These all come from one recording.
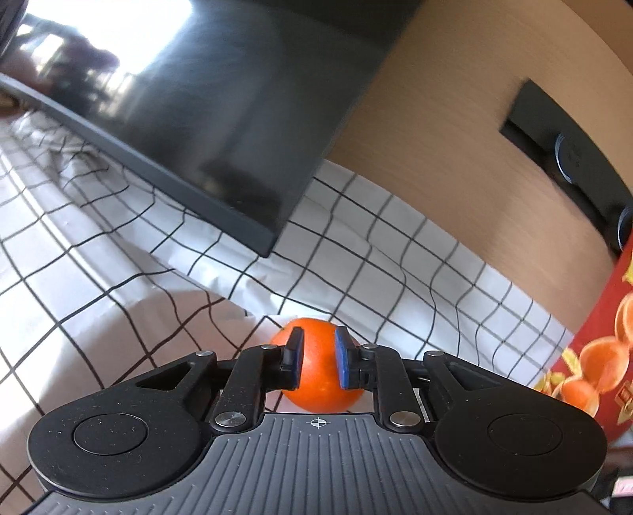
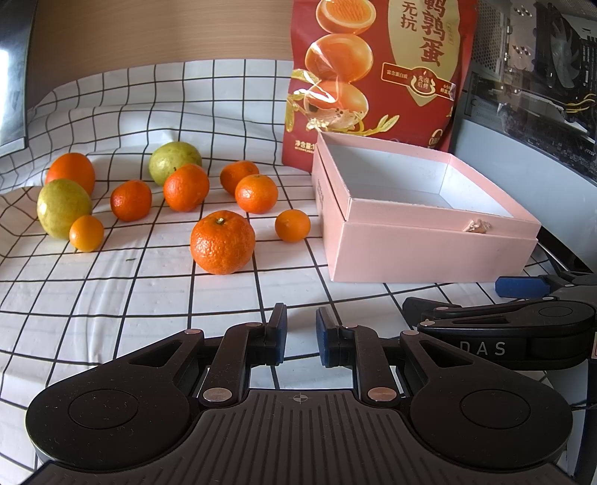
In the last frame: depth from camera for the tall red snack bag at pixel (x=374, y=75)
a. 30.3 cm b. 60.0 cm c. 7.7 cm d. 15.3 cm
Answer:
a
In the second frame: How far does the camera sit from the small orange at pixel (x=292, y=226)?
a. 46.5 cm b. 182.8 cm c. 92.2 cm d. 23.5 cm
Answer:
d
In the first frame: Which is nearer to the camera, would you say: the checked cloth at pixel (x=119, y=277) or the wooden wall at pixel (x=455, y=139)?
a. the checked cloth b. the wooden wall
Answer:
a
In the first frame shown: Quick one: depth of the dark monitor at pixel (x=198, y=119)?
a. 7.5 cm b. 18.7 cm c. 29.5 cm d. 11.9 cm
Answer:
b
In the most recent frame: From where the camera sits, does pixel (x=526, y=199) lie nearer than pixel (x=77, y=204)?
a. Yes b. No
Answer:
b
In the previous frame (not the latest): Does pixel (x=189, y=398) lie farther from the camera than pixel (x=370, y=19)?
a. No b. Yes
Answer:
a
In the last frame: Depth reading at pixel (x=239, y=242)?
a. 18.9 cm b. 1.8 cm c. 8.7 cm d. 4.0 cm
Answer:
a
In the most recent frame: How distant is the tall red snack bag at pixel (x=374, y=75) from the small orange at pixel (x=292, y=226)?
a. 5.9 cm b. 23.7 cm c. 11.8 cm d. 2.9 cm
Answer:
b
